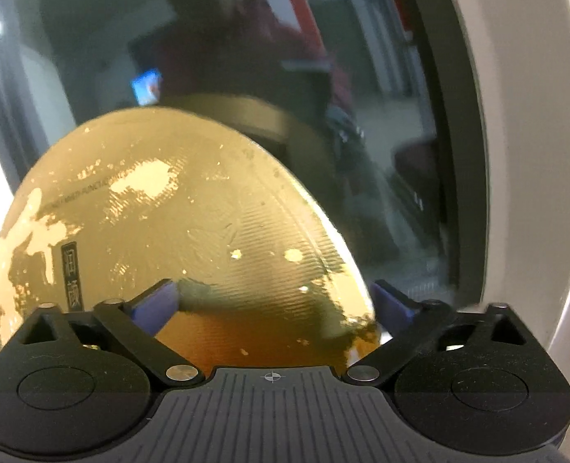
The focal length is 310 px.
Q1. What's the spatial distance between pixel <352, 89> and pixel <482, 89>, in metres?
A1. 0.105 m

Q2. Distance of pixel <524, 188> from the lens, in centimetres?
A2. 18.5 cm

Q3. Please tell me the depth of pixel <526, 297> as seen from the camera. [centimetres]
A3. 21.1 cm

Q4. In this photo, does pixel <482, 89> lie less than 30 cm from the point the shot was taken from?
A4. yep

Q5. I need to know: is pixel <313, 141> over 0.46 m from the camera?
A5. nope

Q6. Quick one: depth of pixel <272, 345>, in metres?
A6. 0.115 m

